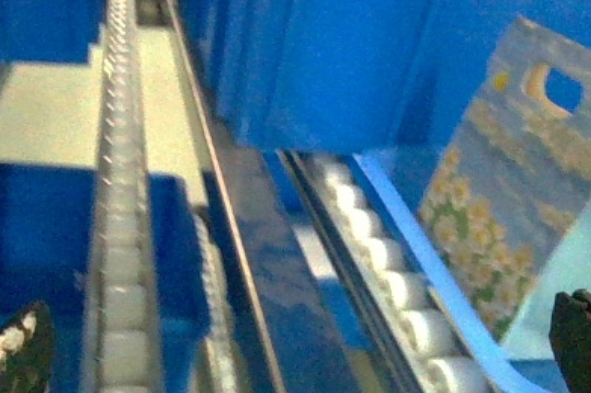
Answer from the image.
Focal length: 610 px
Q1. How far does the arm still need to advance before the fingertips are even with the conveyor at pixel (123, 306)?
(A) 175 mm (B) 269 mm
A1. A

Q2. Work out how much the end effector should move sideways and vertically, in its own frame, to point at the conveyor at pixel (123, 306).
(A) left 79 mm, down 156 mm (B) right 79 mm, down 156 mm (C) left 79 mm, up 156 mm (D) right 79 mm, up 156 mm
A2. A

